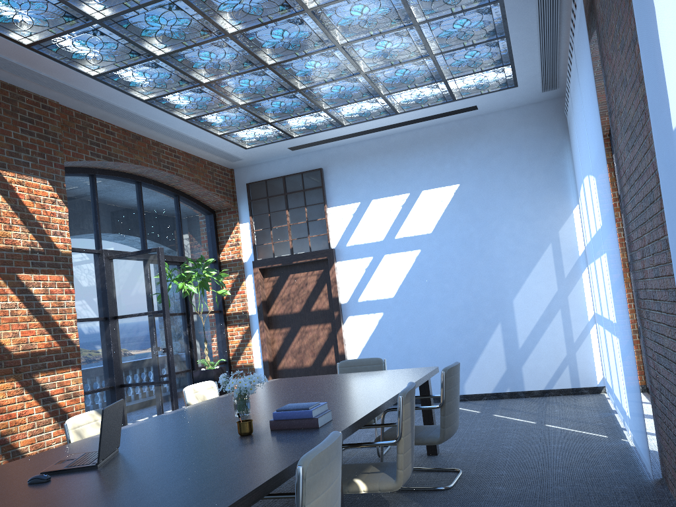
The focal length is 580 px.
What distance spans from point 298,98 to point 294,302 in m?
3.46

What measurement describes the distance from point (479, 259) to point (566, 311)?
134cm

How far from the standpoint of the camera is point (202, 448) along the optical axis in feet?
9.88

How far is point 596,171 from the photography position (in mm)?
4971

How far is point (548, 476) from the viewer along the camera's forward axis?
4499mm

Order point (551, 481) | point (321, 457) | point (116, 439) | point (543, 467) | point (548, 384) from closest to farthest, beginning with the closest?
point (321, 457)
point (116, 439)
point (551, 481)
point (543, 467)
point (548, 384)

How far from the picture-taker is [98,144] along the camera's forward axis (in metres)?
6.77

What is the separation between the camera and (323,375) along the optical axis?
6.02m

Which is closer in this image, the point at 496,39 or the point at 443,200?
the point at 496,39

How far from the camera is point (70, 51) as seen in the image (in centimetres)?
522

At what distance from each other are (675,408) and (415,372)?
2407 millimetres

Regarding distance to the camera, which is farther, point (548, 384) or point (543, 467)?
point (548, 384)

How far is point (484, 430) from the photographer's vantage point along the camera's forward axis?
6330mm

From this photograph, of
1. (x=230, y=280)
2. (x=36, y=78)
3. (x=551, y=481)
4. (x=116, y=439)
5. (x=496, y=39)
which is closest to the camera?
(x=116, y=439)

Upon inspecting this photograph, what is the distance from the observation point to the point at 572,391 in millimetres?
7798

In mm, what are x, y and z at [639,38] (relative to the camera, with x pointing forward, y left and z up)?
(2472, -1273, 1007)

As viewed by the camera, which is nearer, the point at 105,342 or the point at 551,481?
the point at 551,481

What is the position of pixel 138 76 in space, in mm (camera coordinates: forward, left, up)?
(5877, 2006, 2009)

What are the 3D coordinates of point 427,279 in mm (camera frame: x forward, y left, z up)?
(8510, -1301, -40)

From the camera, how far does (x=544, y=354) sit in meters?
7.94

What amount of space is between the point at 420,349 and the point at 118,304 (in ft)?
13.7

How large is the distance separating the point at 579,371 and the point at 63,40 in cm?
704

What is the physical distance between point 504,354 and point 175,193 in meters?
5.30
